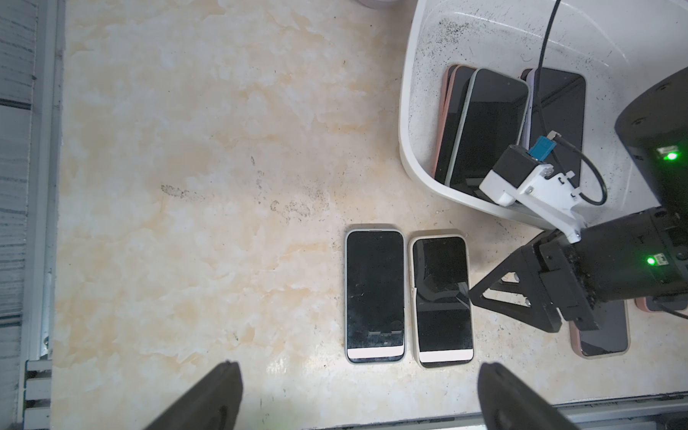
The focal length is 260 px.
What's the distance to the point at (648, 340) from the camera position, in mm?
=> 331mm
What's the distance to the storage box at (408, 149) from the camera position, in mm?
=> 246mm
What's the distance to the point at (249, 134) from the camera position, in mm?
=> 313mm
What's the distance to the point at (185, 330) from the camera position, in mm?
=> 288mm
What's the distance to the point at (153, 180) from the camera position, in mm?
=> 299mm
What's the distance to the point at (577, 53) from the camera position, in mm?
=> 354mm
